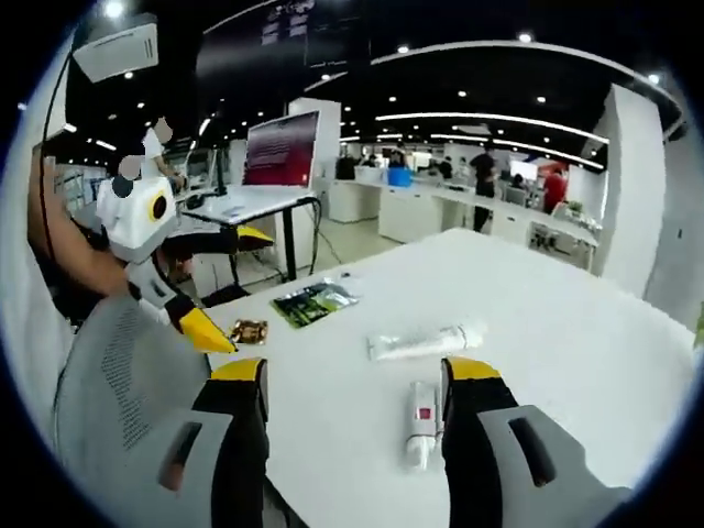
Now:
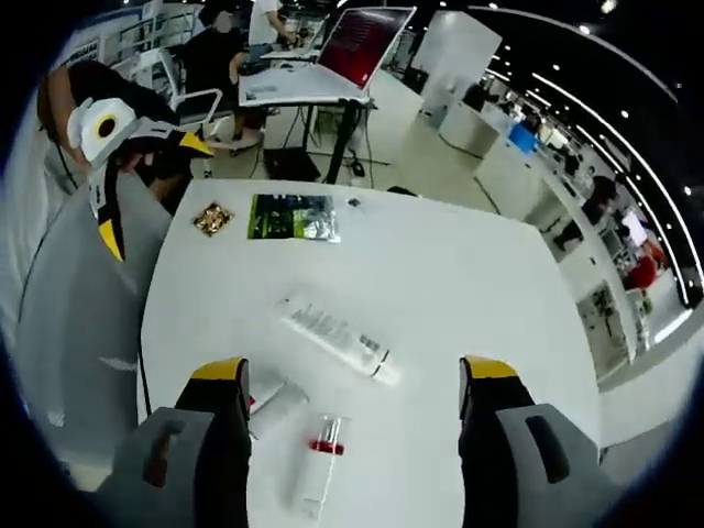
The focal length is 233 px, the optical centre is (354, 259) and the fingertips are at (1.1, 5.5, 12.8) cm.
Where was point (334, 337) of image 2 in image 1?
[427, 338]
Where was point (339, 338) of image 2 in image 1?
[430, 340]
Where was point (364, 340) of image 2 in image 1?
[442, 330]
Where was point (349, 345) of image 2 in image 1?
[439, 338]
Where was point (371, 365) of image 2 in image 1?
[460, 338]
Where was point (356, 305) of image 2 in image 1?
[415, 318]
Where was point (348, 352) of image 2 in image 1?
[443, 341]
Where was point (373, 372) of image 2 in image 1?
[464, 342]
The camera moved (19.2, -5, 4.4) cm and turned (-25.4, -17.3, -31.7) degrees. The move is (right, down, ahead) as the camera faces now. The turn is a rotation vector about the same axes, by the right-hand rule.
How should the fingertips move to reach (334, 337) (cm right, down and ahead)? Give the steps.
Same point in image 1: (427, 338)
Lens distortion: small
Without the rotation = (427, 338) rotated by (25.4, 17.3, 31.7) degrees = (472, 286)
Parallax in x = 472 - 334 = 138 px
Pixels from centre = 472 - 354 = 118 px
Depth = (focal length * move right - pixels from centre * move ahead) / parallax = (233 * 19.2 - 118 * 4.4) / 138 = (4473.6 - 519.2) / 138 = 3954.4 / 138 = 28.7 cm
Right of the camera ~ -2.5 cm
Down from the camera ~ 9.9 cm
From the fingertips = (right, down, depth) - fingertips = (-2.5, 9.9, 28.7) - (1.1, 5.5, 12.8) = (-3.6, 4.4, 15.9) cm
Would the fingertips close on that exact spot? no
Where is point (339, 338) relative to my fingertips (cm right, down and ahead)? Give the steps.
Same point in image 1: (430, 340)
Lens distortion: small
Without the rotation = (430, 340) rotated by (25.4, 17.3, 31.7) degrees = (474, 289)
Parallax in x = 474 - 339 = 135 px
Pixels from centre = 474 - 354 = 120 px
Depth = (focal length * move right - pixels from centre * move ahead) / parallax = (233 * 19.2 - 120 * 4.4) / 135 = (4473.6 - 528) / 135 = 3945.6 / 135 = 29.2 cm
Right of the camera ~ -1.9 cm
Down from the camera ~ 10.3 cm
From the fingertips = (right, down, depth) - fingertips = (-1.9, 10.3, 29.2) - (1.1, 5.5, 12.8) = (-3.0, 4.8, 16.4) cm
Would the fingertips close on that exact spot? no
